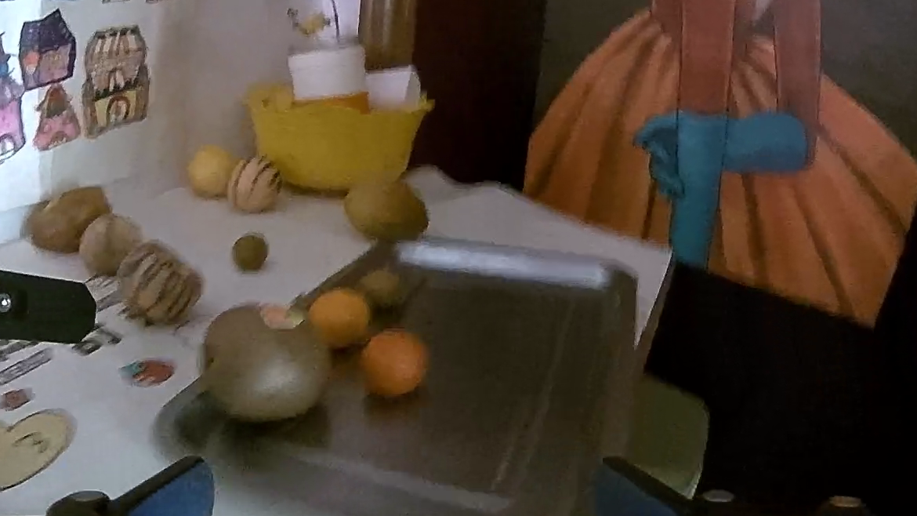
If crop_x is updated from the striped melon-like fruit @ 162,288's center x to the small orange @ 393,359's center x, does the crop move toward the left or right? right
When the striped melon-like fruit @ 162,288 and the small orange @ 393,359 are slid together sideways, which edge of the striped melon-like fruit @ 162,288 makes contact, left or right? right
